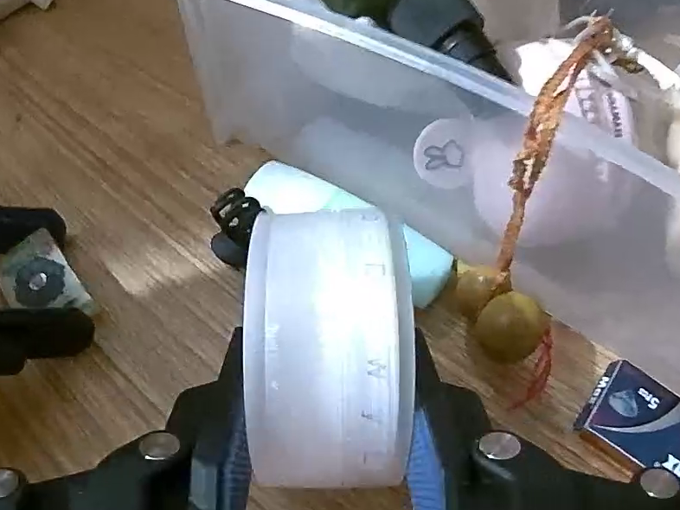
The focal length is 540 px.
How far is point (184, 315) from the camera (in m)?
0.162
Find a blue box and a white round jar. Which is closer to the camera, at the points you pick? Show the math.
Blue box: at (657, 431), depth ≈ 12.4 cm
White round jar: at (332, 332), depth ≈ 9.3 cm
Compare the depths: 9.3 < 12.4
Answer: white round jar
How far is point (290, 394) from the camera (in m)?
0.092
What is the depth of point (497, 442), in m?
0.078
